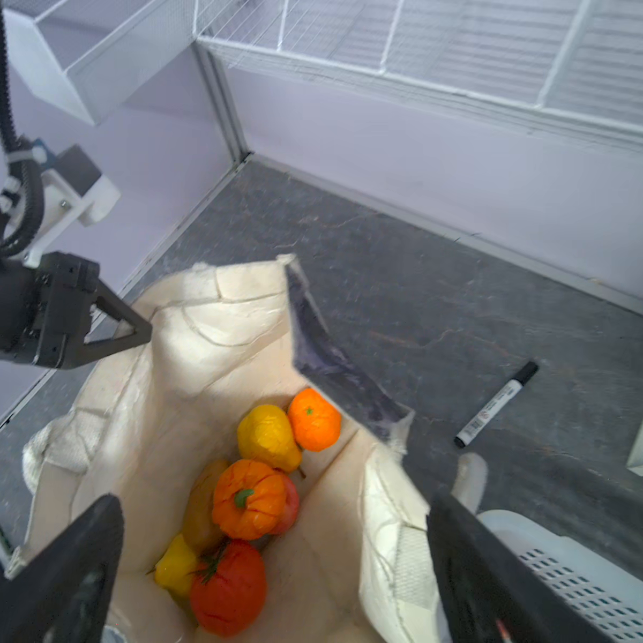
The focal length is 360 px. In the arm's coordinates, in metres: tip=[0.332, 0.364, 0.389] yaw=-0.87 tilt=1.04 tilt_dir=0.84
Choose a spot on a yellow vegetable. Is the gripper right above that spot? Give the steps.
Yellow vegetable: at (266, 440)
Going straight down, the gripper lands at: (344, 540)
Error right in the picture ≈ -0.073 m
Error up in the picture ≈ 0.088 m
Picture right, in the arm's axes = (cos(yaw), sin(yaw)) = (cos(-0.87), sin(-0.87)) = (0.645, -0.764)
Picture up, in the arm's axes = (-sin(yaw), cos(yaw)) = (0.764, 0.645)
Move = error right · picture right + error up · picture up = -0.073 · (0.645, -0.764) + 0.088 · (0.764, 0.645) = (0.020, 0.113) m
Target = tip + move = (0.332, 0.364) + (0.020, 0.113) = (0.352, 0.477) m
Distance to move = √(0.020² + 0.113²) = 0.115 m
Lined up (within 0.02 m)? 0.115 ≥ 0.02, so no
